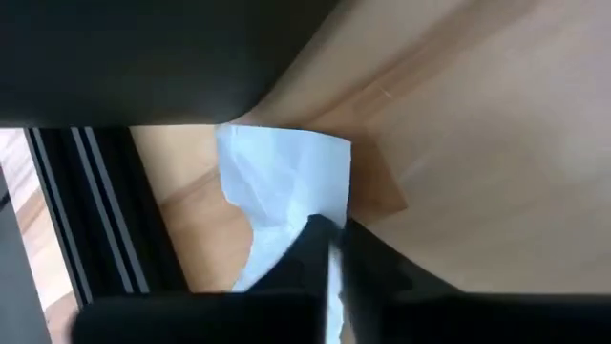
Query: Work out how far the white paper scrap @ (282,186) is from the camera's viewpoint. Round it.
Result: 13 cm.
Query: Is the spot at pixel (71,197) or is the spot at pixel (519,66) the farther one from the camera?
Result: The spot at pixel (71,197).
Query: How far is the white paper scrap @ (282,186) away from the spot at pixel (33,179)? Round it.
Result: 24 cm.
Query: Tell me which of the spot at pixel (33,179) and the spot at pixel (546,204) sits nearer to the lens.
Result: The spot at pixel (546,204).
